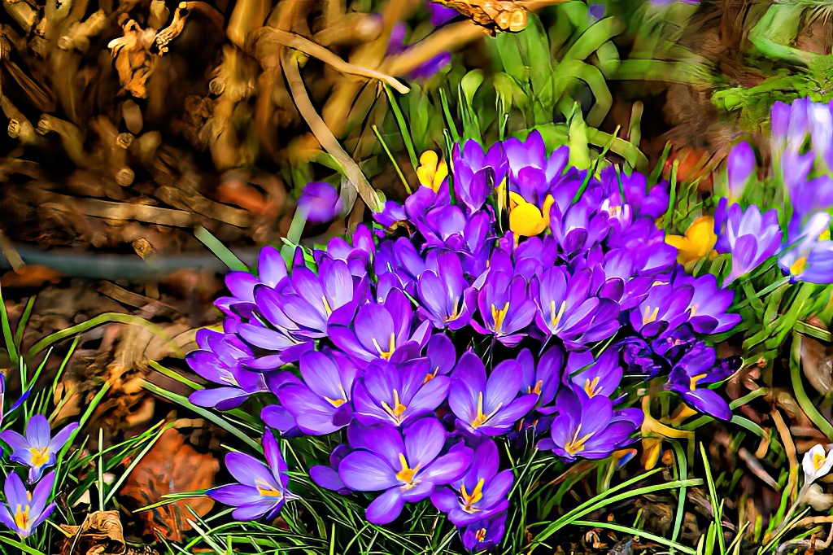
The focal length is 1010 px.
Operator: What depth does the camera see the yellow crocus flower at (695, 240) at? Round it.
Robot: 20 in
Operator: From the camera, how far is the dry brown leaf at (171, 479)? Round it.
Robot: 20 in
Operator: Depth to the dried stalk at (326, 133), please. Round it.
Robot: 21 in
